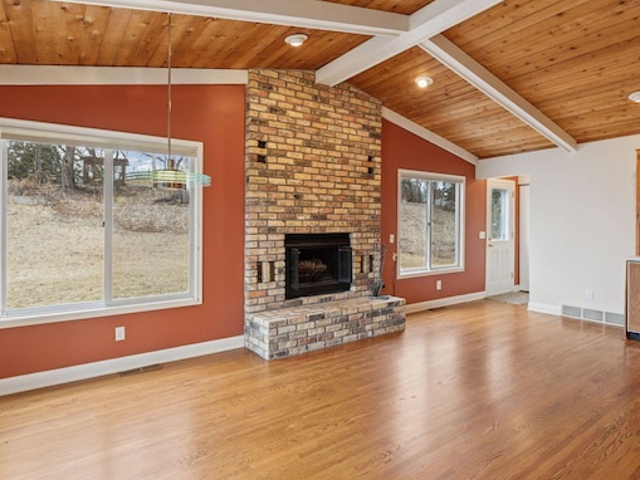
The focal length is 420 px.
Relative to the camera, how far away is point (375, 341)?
15.3 ft

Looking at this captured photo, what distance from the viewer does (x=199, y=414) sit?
2.93 m

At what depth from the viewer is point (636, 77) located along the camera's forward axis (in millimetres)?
3921

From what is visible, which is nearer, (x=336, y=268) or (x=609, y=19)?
(x=609, y=19)

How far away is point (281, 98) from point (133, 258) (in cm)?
222

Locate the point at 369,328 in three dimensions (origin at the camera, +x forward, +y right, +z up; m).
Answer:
(4.77, 0.57, -1.02)

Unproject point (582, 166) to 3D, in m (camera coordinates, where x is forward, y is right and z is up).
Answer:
(5.58, 3.59, 1.00)

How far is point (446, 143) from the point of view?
21.2 ft

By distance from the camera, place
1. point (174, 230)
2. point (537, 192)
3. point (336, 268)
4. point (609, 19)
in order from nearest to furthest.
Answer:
point (609, 19) → point (174, 230) → point (336, 268) → point (537, 192)

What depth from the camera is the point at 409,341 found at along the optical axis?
4.65m

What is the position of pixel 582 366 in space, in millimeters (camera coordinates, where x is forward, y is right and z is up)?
(3804, 2426, -1165)

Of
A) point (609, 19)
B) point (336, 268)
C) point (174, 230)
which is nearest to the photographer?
point (609, 19)

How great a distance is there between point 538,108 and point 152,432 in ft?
16.8

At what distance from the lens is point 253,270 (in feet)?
14.3

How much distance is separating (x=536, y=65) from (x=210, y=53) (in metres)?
3.14

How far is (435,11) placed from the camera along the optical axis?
324cm

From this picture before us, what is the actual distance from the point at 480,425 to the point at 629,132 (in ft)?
14.4

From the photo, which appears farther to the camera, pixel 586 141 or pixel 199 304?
pixel 586 141

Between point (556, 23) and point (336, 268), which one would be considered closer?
point (556, 23)

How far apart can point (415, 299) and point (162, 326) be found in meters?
3.64

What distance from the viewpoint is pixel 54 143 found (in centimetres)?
347

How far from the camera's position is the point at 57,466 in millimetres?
2326

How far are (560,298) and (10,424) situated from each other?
633cm
